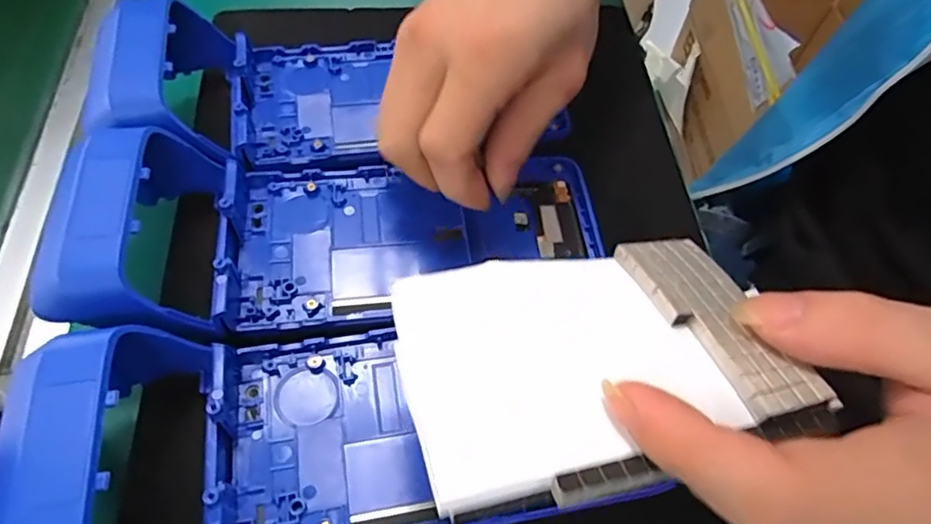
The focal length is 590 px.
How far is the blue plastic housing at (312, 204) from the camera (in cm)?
26.0
